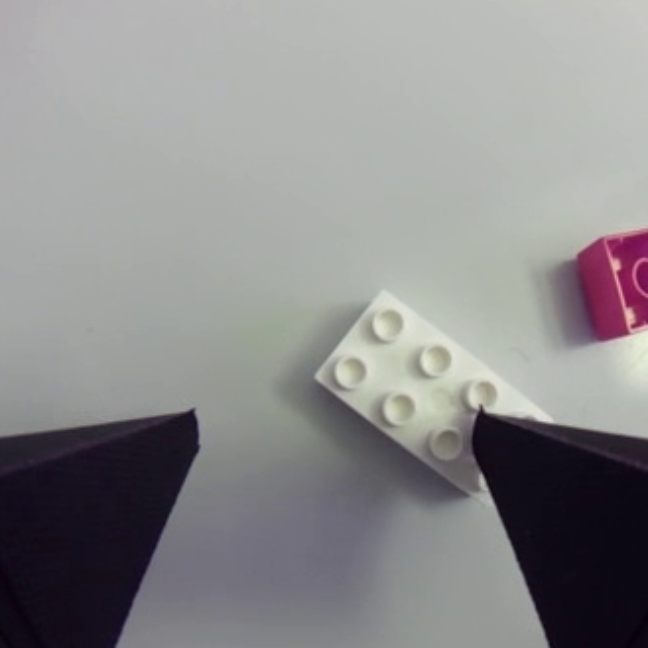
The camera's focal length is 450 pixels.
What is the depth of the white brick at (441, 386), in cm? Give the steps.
Real span ~ 3.1 cm
Edge pixels: (398, 444), (466, 353)
Apparent span = sqrt((466 - 398)**2 + (444 - 353)**2) = 114 px
Depth = focal length * real span / apparent span = 450 * 3.1 / 114 = 12.2 cm
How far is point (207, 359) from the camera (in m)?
0.14
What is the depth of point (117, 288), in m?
0.15
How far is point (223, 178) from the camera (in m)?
0.15
